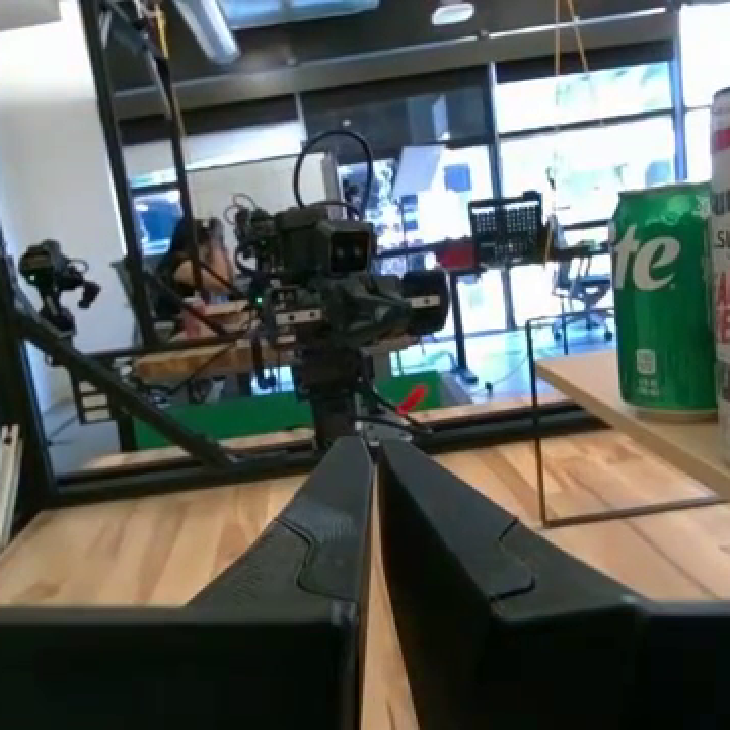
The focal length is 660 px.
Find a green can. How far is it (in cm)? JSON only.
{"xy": [662, 213], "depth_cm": 32.5}
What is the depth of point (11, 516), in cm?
69.7
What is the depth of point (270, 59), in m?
4.522
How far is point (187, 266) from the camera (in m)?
2.597
